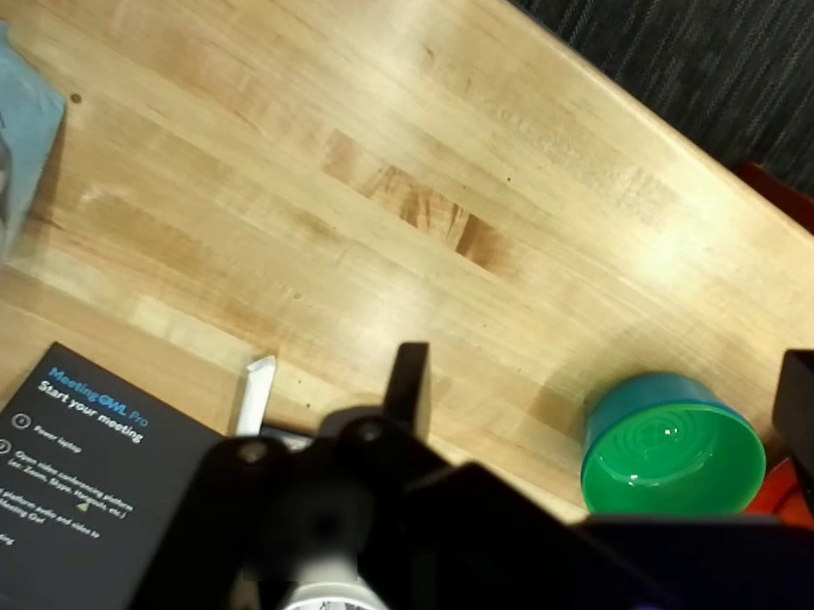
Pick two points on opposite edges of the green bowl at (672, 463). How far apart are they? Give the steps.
True size ≈ 11.7 cm
Edges: (584, 441), (764, 448)
Apparent size = √((764 - 584)² + (448 - 441)²) = 180 px
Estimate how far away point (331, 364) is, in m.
0.426
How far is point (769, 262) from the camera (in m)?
0.403
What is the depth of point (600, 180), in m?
0.372
